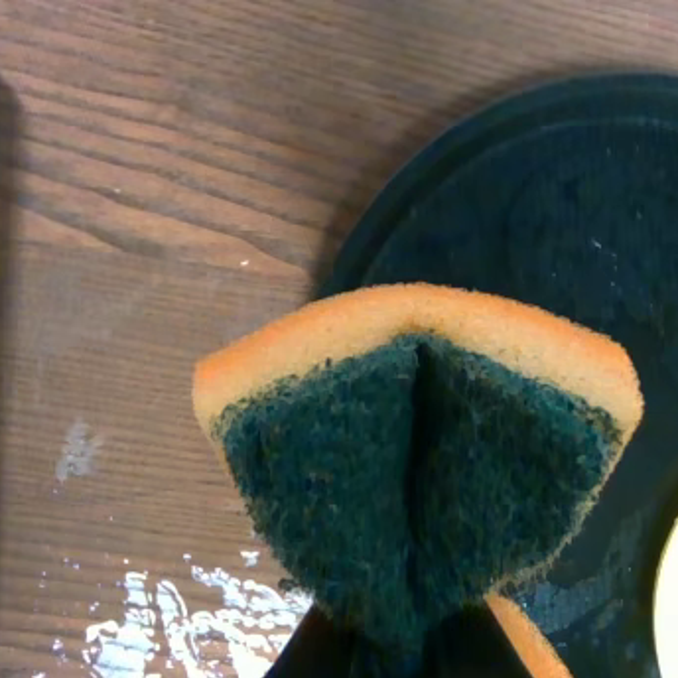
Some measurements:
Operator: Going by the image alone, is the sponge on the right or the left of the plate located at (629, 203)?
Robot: left
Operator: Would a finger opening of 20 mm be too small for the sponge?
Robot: yes
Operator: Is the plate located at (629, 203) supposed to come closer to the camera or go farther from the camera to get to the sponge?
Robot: closer
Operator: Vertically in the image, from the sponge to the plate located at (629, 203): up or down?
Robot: up
